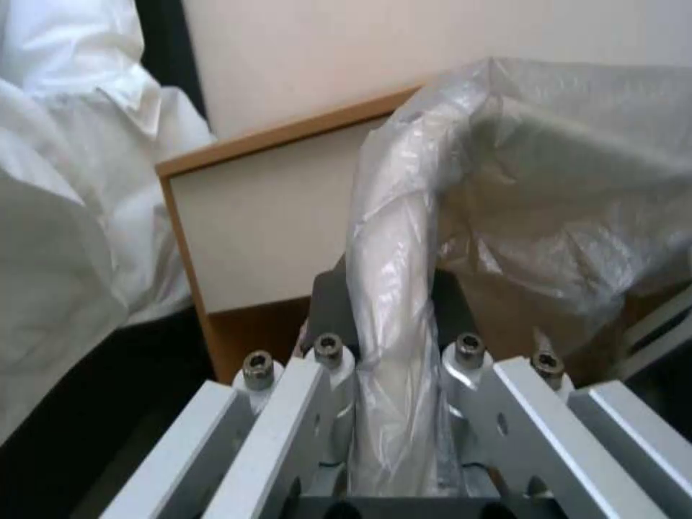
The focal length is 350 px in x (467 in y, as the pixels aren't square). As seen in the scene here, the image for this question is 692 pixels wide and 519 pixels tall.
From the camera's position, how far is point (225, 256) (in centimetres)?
46.4

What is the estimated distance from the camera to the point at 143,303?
47.5 cm

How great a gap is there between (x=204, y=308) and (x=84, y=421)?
6.44 inches

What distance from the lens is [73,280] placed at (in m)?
0.332

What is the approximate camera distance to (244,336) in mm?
581

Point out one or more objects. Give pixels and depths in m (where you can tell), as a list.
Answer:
- table [267,223]: 0.441 m
- garbage bag [393,238]

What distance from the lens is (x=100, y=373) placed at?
0.436 metres

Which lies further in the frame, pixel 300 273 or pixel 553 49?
pixel 553 49

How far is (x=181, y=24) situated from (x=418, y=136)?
758 mm

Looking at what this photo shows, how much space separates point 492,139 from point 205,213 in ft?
1.331

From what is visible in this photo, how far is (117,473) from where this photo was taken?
0.464 m

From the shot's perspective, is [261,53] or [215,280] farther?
[261,53]

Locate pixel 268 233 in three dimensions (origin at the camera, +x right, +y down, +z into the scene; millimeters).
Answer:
(-98, -25, 444)

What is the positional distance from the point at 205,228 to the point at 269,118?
1.128ft

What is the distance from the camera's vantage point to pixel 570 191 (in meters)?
0.134

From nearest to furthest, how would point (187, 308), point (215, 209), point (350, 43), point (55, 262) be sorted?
point (55, 262) < point (215, 209) < point (187, 308) < point (350, 43)

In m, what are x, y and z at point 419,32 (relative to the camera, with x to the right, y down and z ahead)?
(0.136, -0.317, 0.654)

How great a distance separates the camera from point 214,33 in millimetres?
713
